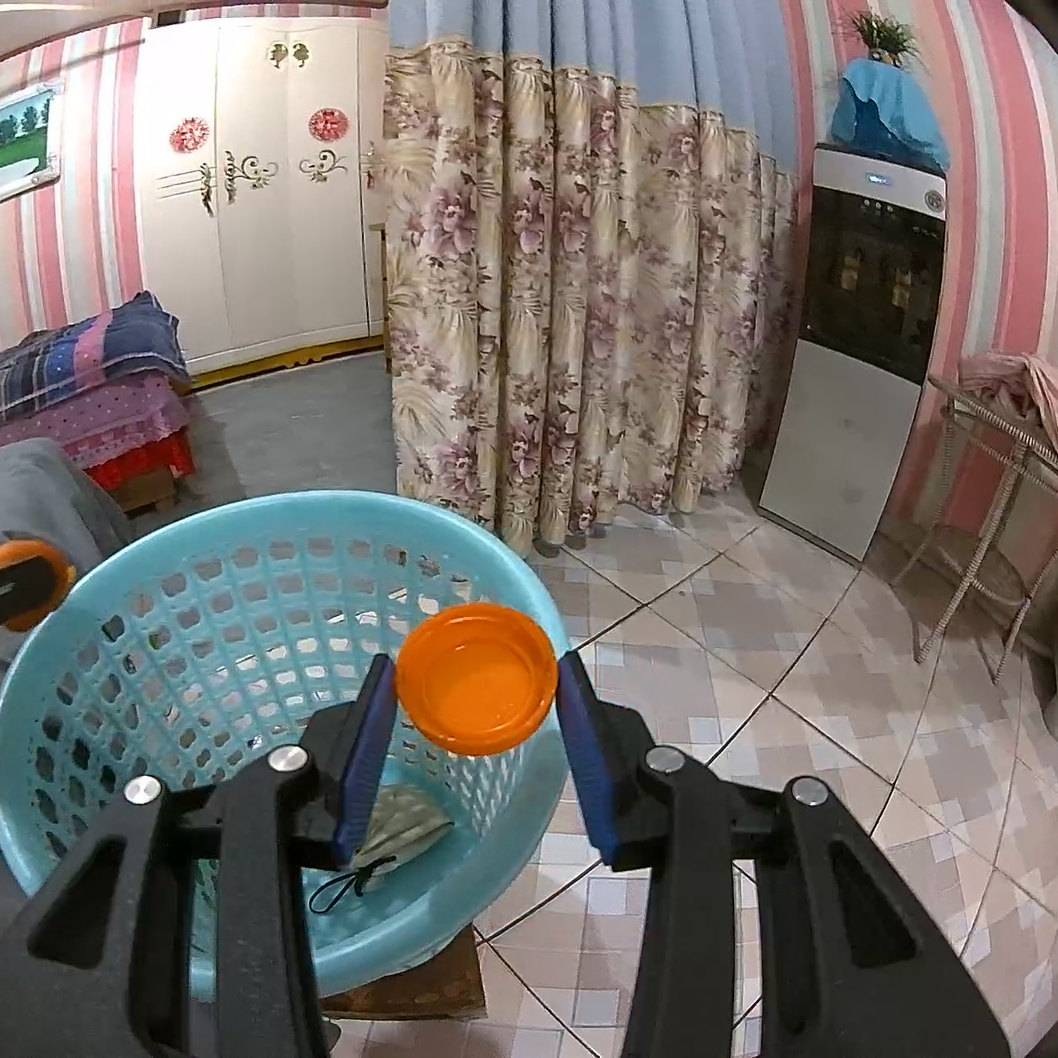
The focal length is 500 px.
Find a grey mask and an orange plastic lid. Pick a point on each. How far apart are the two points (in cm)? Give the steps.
Grey mask: at (404, 819), depth ≈ 31.2 cm
Orange plastic lid: at (476, 688), depth ≈ 12.0 cm
Difference in the image plane ≈ 17.1 cm
Depth difference = 31.2 − 12.0 = 19.2 cm
Distance = √(difference in the image plane² + depth difference²) = √(17.1² + 19.2²) = 25.7 cm
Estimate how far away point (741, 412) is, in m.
1.04
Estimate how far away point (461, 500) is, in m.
0.84
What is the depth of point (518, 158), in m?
0.59
